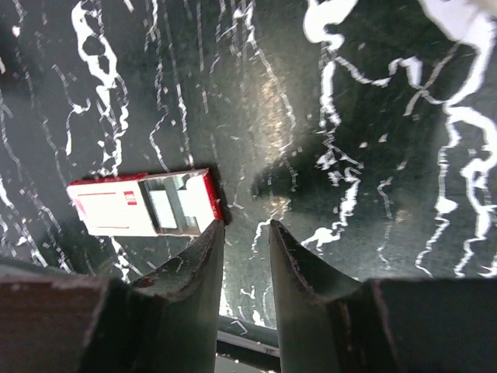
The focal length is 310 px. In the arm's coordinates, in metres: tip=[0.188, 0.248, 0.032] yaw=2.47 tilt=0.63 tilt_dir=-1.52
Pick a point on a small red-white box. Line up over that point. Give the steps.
Small red-white box: pixel (176, 203)
Going straight down, the gripper lands at: (265, 211)
Error right in the picture ≈ -0.053 m
Error up in the picture ≈ -0.001 m
Picture right, in the arm's axes = (cos(yaw), sin(yaw)) = (cos(2.47), sin(2.47)) = (-0.783, 0.622)
Picture up, in the arm's axes = (-sin(yaw), cos(yaw)) = (-0.622, -0.783)
Move = error right × picture right + error up × picture up = -0.053 × (-0.783, 0.622) + (-0.001) × (-0.622, -0.783) = (0.042, -0.032) m
New position = tip + move = (0.188, 0.248) + (0.042, -0.032) = (0.230, 0.216) m
Distance to move = √(0.042² + (-0.032)²) = 0.053 m
Lined up already (within 0.02 m)? 0.053 ≥ 0.02, so no
